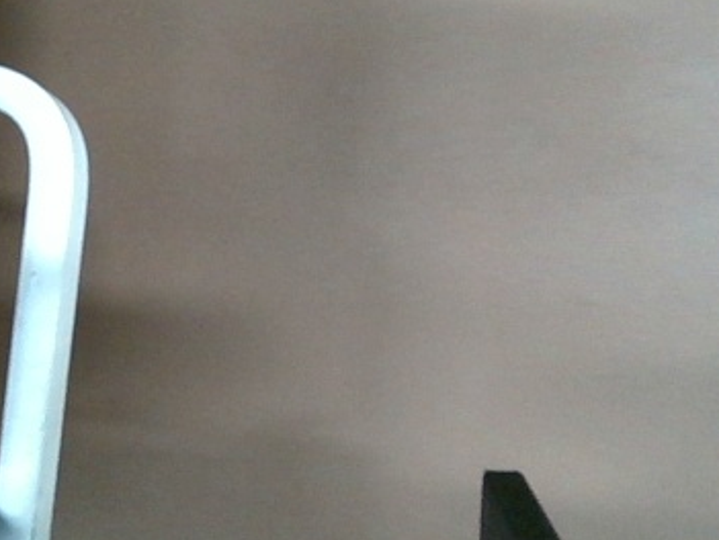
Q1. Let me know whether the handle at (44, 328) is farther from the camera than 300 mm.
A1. No.

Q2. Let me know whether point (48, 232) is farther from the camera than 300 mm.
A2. No.

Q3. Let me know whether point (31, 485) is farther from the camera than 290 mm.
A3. No.

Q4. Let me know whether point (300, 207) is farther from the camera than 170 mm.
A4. Yes.

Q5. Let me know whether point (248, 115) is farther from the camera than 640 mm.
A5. No.

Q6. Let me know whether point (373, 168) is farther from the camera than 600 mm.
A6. No.

